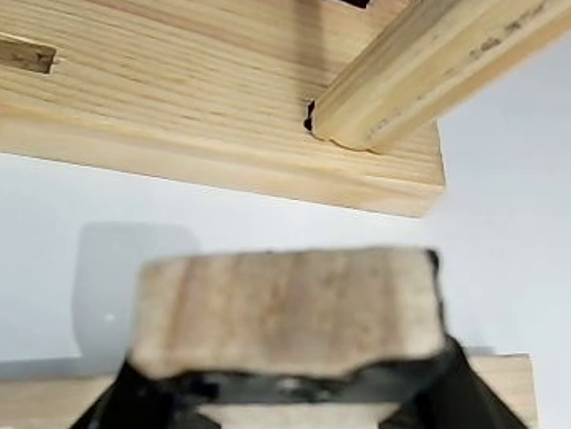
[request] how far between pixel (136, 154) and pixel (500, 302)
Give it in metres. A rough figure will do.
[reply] 0.17m
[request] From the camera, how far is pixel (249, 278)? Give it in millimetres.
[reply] 65mm
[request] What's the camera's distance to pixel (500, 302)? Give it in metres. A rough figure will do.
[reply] 0.22m
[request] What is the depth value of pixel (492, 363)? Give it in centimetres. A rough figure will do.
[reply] 18cm
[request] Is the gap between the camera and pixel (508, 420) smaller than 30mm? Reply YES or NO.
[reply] NO
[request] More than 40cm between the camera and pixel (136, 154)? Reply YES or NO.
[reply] NO
